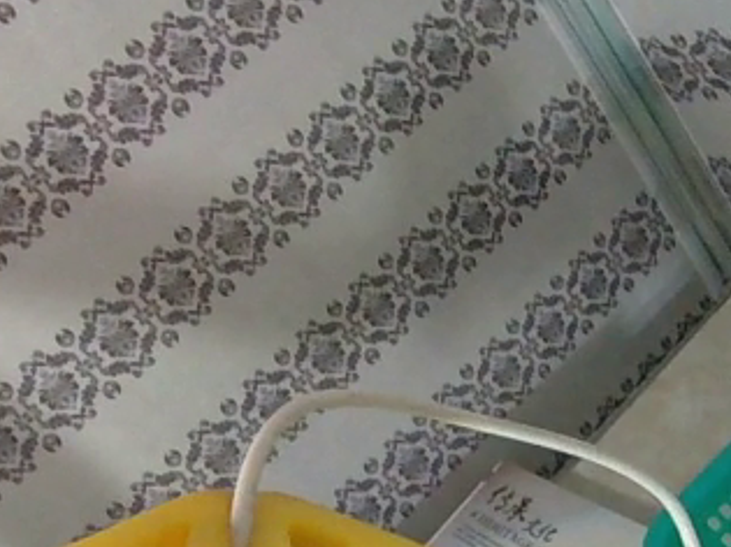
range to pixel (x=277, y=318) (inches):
29.5
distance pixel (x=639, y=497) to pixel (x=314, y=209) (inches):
13.2
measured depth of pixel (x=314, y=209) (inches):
29.5
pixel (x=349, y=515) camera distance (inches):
31.9
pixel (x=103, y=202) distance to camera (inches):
26.2
